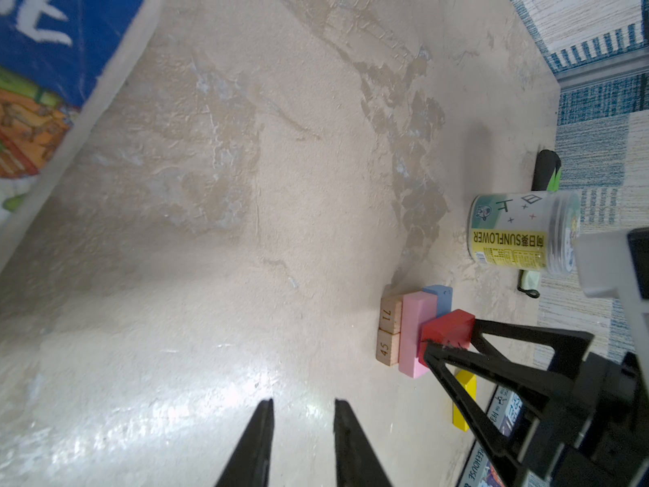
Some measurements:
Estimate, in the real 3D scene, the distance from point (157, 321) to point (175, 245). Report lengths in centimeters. Looks like 3.4 cm.
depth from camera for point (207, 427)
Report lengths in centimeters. I'd say 14.4 cm.
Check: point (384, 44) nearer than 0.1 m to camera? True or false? False.
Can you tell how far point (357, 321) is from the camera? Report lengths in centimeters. Looks like 21.9 cm.
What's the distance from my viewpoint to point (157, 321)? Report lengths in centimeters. The camera is 12.3 cm from point (157, 321).
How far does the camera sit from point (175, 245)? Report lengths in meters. It's roughly 0.125 m from the lens.
